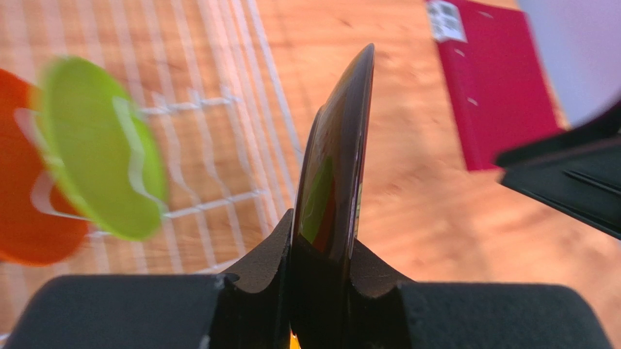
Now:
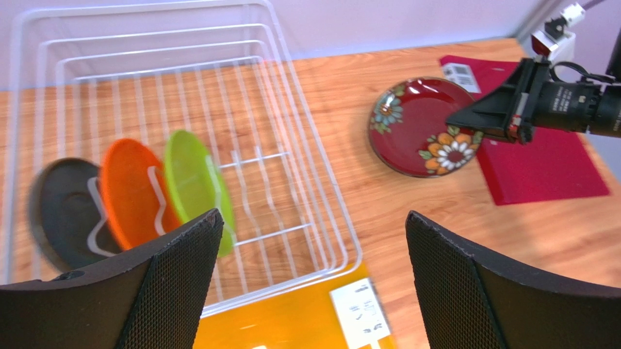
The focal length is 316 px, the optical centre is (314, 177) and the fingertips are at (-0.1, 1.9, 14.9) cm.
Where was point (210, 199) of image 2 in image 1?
[124, 160]
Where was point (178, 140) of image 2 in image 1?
[68, 72]
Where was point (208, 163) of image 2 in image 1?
[118, 107]
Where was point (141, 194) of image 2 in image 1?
[8, 148]
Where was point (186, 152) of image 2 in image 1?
[82, 89]
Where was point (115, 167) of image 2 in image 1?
out of view
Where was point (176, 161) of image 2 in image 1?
[64, 103]
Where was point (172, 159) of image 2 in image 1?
[55, 99]
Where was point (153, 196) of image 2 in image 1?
[28, 151]
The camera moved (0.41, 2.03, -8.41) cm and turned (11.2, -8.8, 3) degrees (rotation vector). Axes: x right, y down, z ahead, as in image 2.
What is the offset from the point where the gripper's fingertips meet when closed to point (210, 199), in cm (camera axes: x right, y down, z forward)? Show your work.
Same point in image 1: (124, 160)
Lens distortion: small
Corrected for the turn = (124, 160) rotated by (-11.2, 8.8, -3) degrees = (184, 229)
Disparity in y = 229 - 199 = 30 px
Pixels from centre = 229 - 177 = 52 px
Depth = (focal length × move down - pixels from centre × move ahead) / disparity = (316 × 2.03 - 52 × (-8.41)) / 30 = (641.48 - (-437.32)) / 30 = 1078.8 / 30 = 36.0 cm
Right of the camera = (x - centre x) × depth / focal length = (210 - 314) × 36.0 / 316 = -11.8 cm
Down from the camera = (y - centre y) × depth / focal length = (199 - 177) × 36.0 / 316 = 2.5 cm
Offset = (right, down, depth) - fingertips = (-11.8, 2.5, 36.0) - (-0.1, 1.9, 14.9) = (-11.7, 0.6, 21.1) cm
Between the fingers? no
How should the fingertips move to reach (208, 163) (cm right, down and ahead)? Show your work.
Same point in image 1: (118, 107)
Lens distortion: small
Corrected for the turn = (118, 107) rotated by (-11.2, 8.8, -3) degrees = (181, 181)
Disparity in x = 181 - 208 = -27 px
Pixels from centre = 181 - 314 = -133 px
Depth = (focal length × move right - pixels from centre × move ahead) / disparity = (316 × 0.41 - (-133) × (-8.41)) / (-27) = (129.56 - 1118.53) / (-27) = -988.97 / (-27) = 36.6 cm
Right of the camera = (x - centre x) × depth / focal length = (208 - 314) × 36.6 / 316 = -12.3 cm
Down from the camera = (y - centre y) × depth / focal length = (163 - 177) × 36.6 / 316 = -1.6 cm
Offset = (right, down, depth) - fingertips = (-12.3, -1.6, 36.6) - (-0.1, 1.9, 14.9) = (-12.2, -3.5, 21.7) cm
Between the fingers? no
